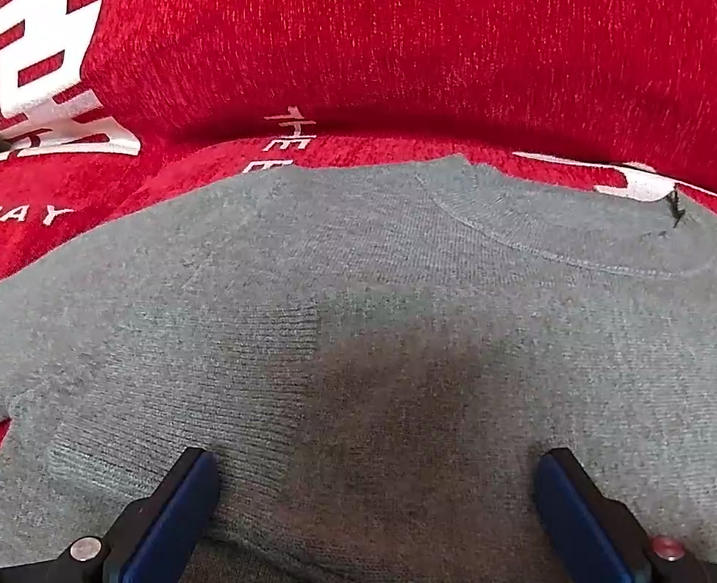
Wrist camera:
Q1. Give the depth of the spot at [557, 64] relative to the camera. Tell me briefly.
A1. 9.0 inches from the camera.

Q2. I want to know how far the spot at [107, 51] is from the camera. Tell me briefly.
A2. 11.7 inches or so.

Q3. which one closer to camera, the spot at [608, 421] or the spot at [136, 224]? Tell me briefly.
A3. Going with the spot at [608, 421].

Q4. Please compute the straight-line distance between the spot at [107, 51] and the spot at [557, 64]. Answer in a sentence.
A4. It's about 13.3 inches.

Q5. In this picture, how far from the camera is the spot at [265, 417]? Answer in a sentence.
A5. It's about 5.2 inches away.

